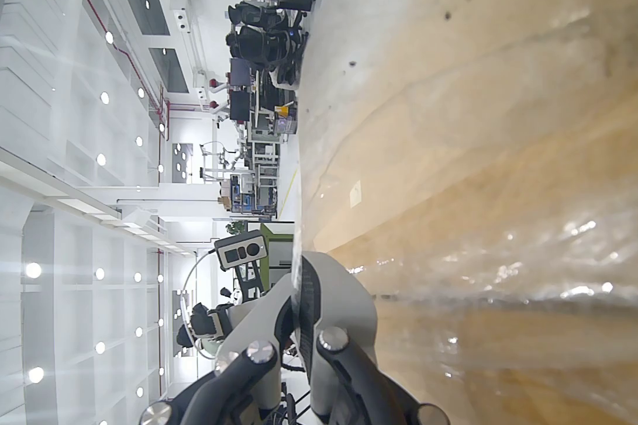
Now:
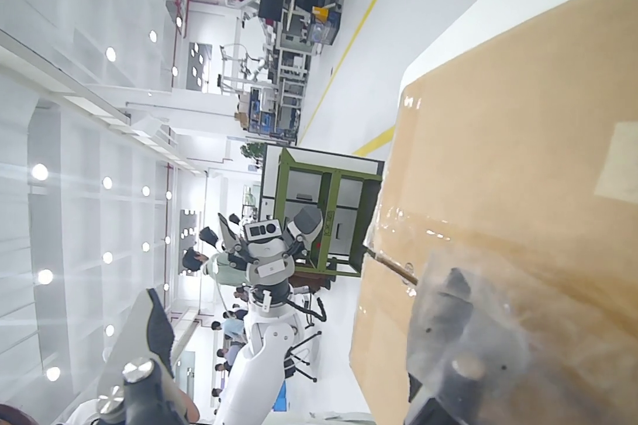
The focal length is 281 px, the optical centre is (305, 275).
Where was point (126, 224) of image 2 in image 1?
[118, 311]
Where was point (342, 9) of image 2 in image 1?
[300, 104]
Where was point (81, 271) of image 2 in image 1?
[73, 365]
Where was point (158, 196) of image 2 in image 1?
[150, 280]
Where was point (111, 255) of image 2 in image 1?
[104, 344]
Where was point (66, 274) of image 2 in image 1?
[58, 369]
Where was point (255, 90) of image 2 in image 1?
[234, 177]
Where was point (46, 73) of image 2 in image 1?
[41, 181]
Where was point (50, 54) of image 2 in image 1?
[45, 164]
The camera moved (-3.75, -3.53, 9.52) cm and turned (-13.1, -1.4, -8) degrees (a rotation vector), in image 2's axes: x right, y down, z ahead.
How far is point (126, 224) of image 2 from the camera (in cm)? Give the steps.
In image 1: (118, 311)
Lens distortion: small
With the camera's turn undone = (118, 311) rotated by (13.1, 1.4, 8) degrees = (128, 221)
Disparity in y = 221 - 224 = -3 px, too small to triangulate
Depth by eye: about 528.9 cm
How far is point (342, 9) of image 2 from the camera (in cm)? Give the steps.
In image 1: (300, 104)
Lens distortion: too large to triangulate
Depth by eye: about 293.5 cm
